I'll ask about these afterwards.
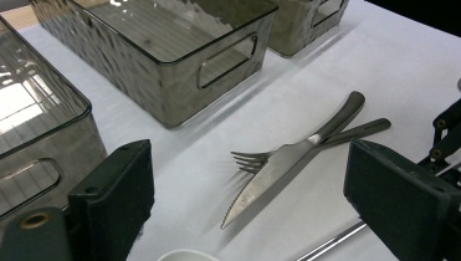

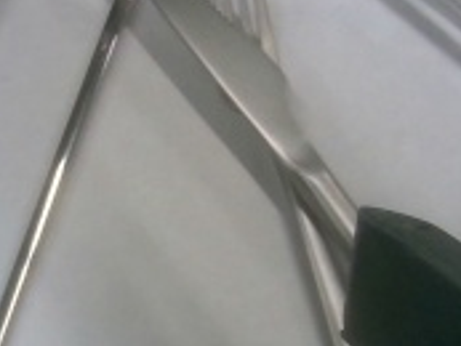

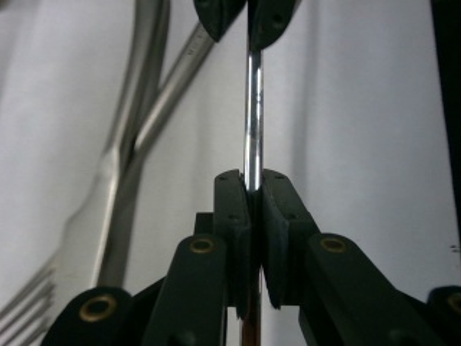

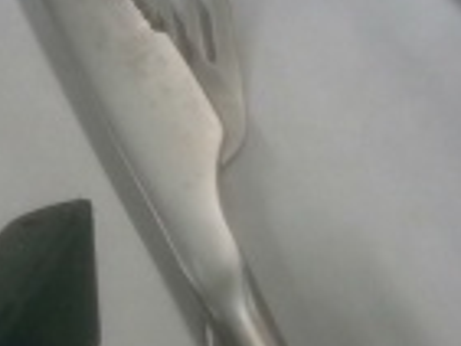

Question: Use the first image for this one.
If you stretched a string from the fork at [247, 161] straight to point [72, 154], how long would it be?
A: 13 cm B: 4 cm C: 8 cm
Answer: A

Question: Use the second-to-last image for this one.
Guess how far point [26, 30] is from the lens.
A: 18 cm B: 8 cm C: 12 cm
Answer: A

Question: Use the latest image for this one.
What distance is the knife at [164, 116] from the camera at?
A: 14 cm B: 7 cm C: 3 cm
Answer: A

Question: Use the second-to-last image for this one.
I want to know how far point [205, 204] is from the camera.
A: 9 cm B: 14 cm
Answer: B

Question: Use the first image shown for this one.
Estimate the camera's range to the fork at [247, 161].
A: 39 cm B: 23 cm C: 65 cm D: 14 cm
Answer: B

